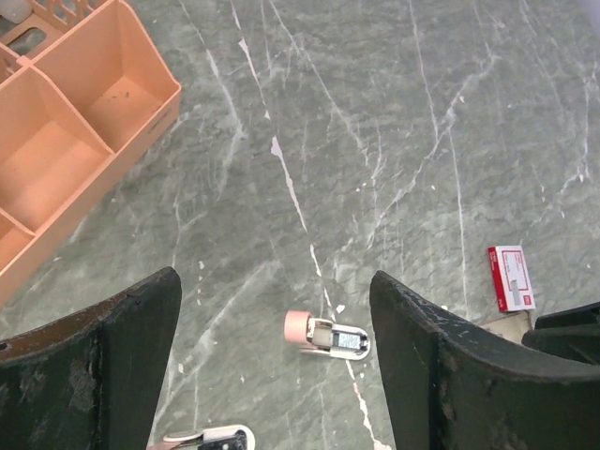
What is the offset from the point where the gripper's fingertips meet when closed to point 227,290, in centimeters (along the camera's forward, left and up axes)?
(18.9, 5.1, -3.6)

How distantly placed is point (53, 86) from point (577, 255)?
55.7 centimetres

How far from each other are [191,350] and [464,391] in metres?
0.28

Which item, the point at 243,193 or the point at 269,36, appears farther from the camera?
the point at 269,36

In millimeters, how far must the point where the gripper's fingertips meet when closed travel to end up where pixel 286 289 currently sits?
209

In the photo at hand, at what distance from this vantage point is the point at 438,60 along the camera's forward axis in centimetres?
51.3

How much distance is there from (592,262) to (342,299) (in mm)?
339

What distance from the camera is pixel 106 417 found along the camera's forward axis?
0.09 meters

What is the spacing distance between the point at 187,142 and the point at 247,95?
83 millimetres

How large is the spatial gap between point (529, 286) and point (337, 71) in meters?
0.31

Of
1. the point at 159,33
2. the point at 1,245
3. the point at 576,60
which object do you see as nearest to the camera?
the point at 1,245

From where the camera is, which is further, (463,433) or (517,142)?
(517,142)

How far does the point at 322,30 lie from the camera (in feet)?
1.52

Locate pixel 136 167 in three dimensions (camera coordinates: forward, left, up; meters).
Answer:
(0.344, 0.140, 0.049)

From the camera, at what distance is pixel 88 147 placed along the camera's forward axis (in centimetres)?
30.8

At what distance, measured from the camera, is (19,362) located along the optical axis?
0.06 m

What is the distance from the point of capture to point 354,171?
0.42 meters

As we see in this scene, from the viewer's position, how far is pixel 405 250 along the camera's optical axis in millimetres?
407

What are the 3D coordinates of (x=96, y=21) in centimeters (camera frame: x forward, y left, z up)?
(28.0, 14.4, 14.4)

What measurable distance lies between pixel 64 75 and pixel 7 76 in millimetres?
40

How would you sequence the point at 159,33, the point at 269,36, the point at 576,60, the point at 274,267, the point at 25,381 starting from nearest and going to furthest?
the point at 25,381, the point at 274,267, the point at 159,33, the point at 269,36, the point at 576,60

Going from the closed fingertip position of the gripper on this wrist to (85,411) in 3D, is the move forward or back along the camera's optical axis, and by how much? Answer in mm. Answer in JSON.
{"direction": "back", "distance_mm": 70}

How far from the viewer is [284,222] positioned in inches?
14.71

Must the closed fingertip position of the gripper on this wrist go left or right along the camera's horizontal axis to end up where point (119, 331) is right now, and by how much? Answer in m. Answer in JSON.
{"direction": "left", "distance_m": 0.033}

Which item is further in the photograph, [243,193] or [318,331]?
[243,193]

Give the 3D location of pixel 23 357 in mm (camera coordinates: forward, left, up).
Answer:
(65, 46, -22)

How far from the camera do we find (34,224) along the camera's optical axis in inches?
11.07
